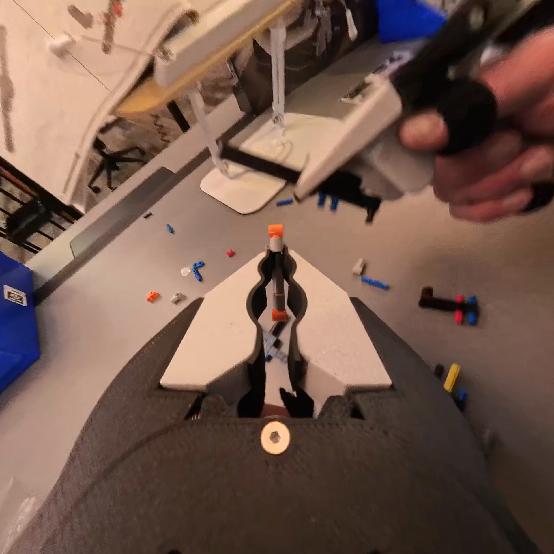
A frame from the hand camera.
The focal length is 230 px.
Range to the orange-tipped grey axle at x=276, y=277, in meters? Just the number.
0.14
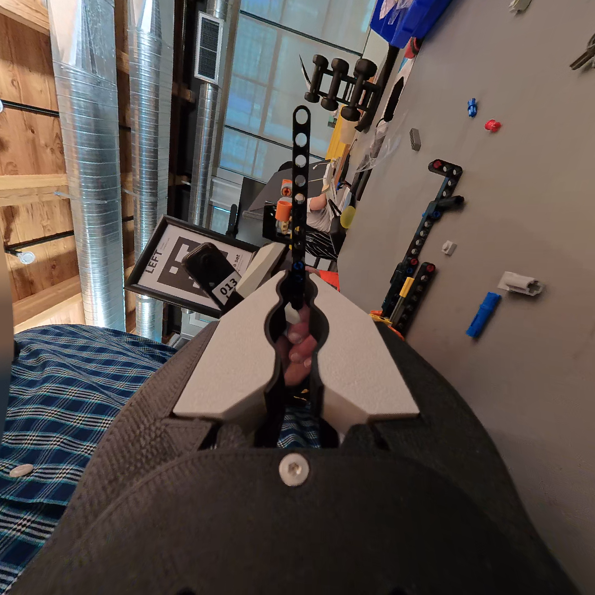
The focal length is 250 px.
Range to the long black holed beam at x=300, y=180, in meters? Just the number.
0.12
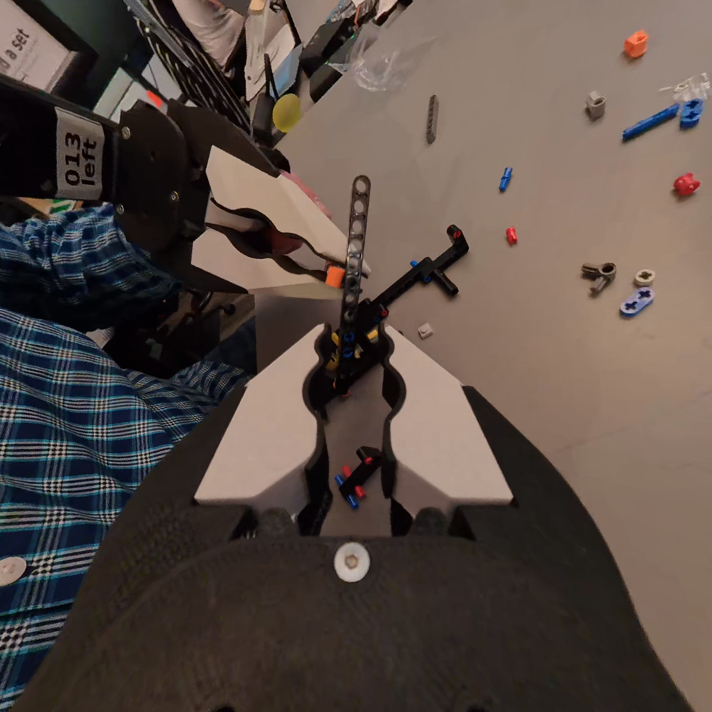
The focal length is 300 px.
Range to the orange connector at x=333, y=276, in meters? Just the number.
0.14
